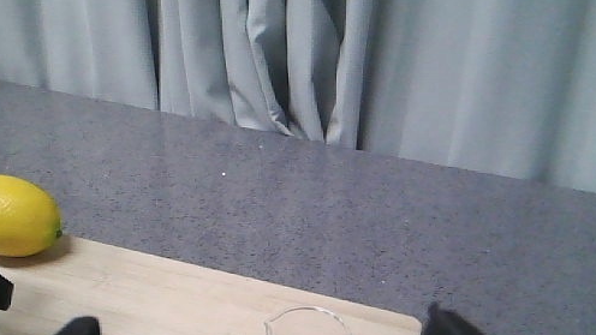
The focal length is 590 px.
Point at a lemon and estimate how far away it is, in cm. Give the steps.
Position in the image: (21, 214)
Opposite edges: (14, 177), (22, 256)
Apparent span = √((22 - 14)² + (256 - 177)²) = 79 px
True span ≈ 6.3 cm
Depth = focal length × true span / apparent span = 590 × 6.3 / 79 = 47.1 cm
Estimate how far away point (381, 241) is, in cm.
55.7
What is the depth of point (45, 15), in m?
0.846
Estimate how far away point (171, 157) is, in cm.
70.0
